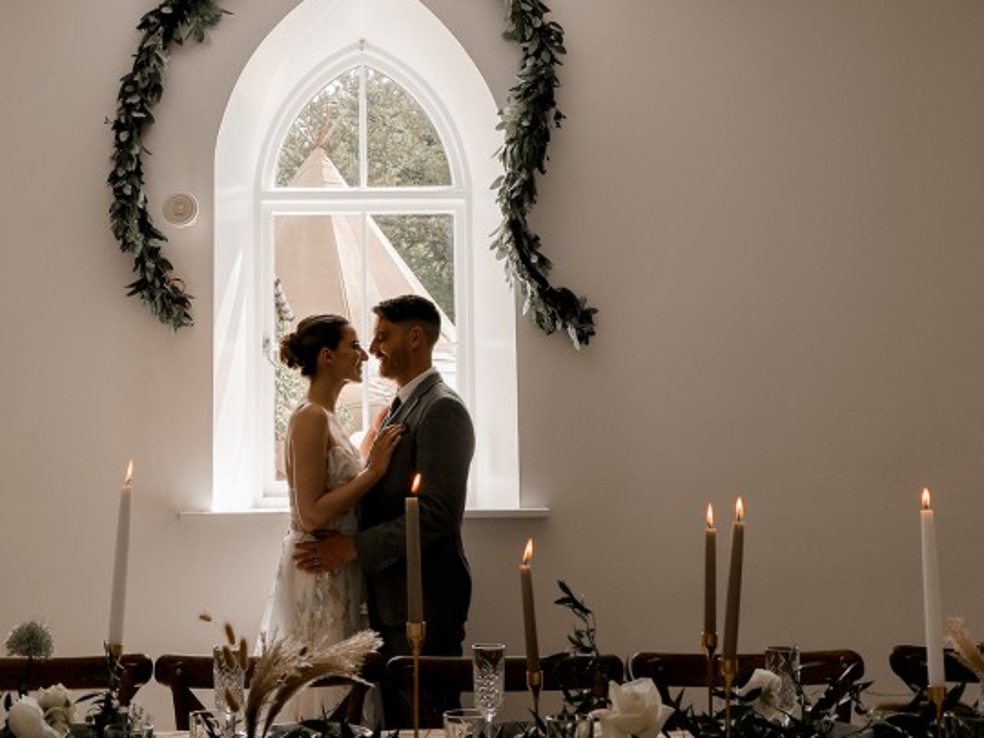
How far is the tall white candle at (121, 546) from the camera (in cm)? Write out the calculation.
Opposite edges: (130, 460), (114, 653)
True span ≈ 26.2 cm
Apparent span = sqrt((130 - 114)^2 + (653 - 460)^2) = 194 px
Focal length ≈ 1270 px
Distance = focal length * true span / apparent span = 1270 * 26.2 / 194 = 171.5 cm
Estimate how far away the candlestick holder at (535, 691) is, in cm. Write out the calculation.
Opposite edges: (536, 668), (536, 714)
True span ≈ 5.7 cm
Apparent span = 714 - 668 = 46 px
Distance = focal length * true span / apparent span = 1270 * 5.7 / 46 = 157.4 cm
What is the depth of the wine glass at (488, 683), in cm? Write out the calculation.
Opposite edges: (487, 643), (491, 724)
True span ≈ 13.6 cm
Apparent span = sqrt((491 - 487)^2 + (724 - 643)^2) = 81 px
Distance = focal length * true span / apparent span = 1270 * 13.6 / 81 = 213.2 cm
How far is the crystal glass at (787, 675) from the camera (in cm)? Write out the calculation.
Opposite edges: (785, 645), (788, 713)
True span ≈ 11.6 cm
Apparent span = sqrt((788 - 785)^2 + (713 - 645)^2) = 68 px
Distance = focal length * true span / apparent span = 1270 * 11.6 / 68 = 216.6 cm
